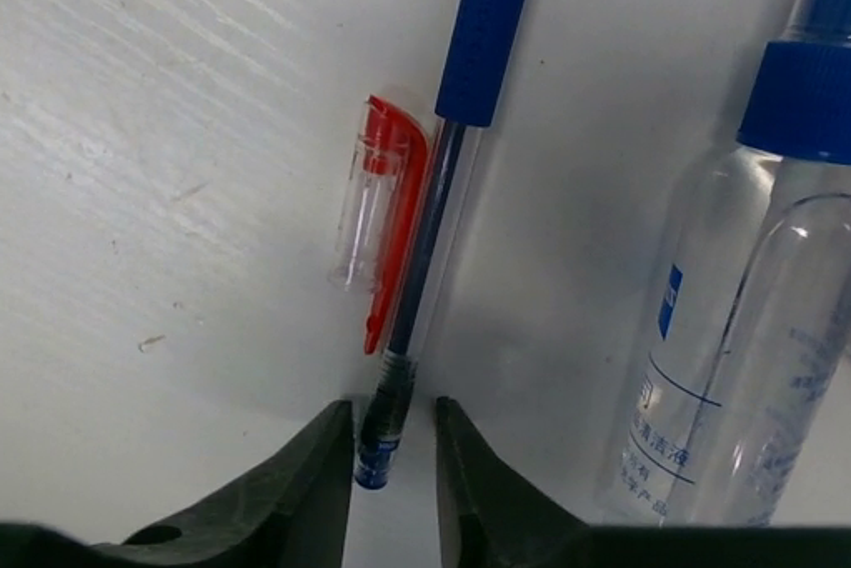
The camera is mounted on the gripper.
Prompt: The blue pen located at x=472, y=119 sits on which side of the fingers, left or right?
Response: Right, judging by the image.

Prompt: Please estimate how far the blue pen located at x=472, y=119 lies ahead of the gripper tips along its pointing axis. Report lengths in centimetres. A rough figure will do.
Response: Roughly 2 cm ahead of the tips.

